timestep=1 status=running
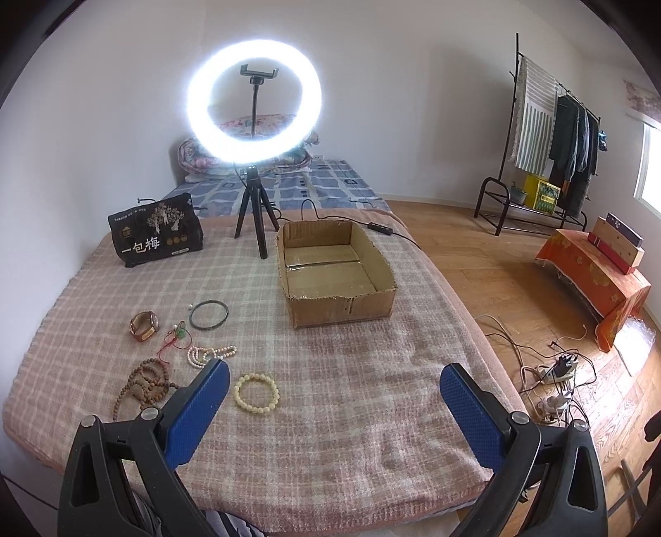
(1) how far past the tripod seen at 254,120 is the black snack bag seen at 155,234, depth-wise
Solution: roughly 8.3 centimetres
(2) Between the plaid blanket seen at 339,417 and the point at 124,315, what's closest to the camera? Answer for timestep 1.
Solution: the plaid blanket seen at 339,417
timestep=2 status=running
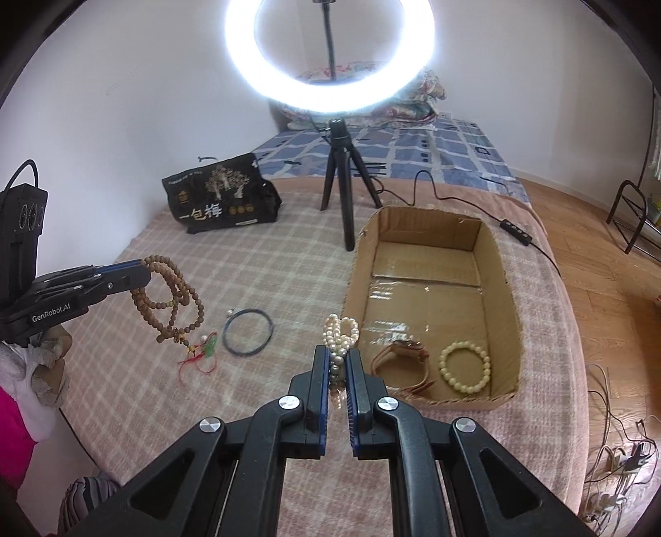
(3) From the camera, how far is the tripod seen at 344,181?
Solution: roughly 36.6 centimetres
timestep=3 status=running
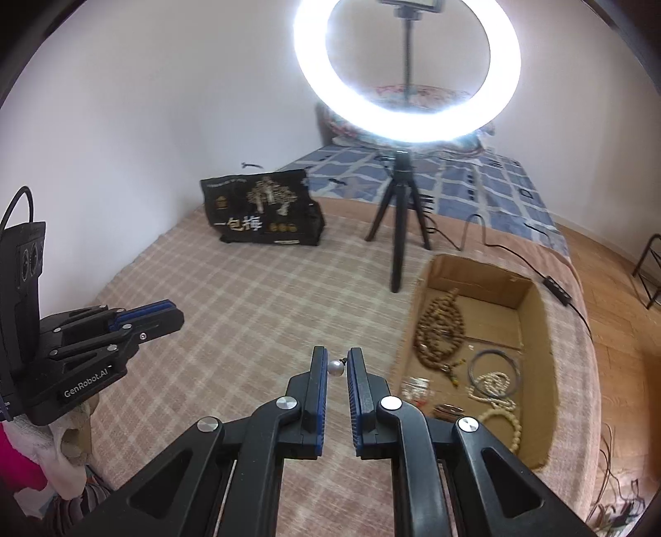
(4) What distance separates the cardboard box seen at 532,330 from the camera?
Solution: roughly 25.2 centimetres
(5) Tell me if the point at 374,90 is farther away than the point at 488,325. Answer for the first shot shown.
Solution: yes
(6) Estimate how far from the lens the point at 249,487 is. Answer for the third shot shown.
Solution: roughly 4.4 centimetres
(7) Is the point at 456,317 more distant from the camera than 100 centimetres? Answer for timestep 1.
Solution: no
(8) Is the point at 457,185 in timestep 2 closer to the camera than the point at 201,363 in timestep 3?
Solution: no
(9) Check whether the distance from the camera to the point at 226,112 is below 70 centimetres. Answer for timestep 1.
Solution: no
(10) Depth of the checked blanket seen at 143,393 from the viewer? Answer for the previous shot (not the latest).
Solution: roughly 26.4 centimetres
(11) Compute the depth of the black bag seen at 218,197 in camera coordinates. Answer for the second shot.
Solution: roughly 44.8 centimetres
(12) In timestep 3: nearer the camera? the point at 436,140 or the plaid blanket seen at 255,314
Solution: the point at 436,140
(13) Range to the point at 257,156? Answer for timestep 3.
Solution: roughly 80.3 centimetres
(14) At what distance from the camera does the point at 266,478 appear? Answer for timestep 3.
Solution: roughly 4.8 centimetres
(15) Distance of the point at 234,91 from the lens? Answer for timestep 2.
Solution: roughly 74.1 centimetres
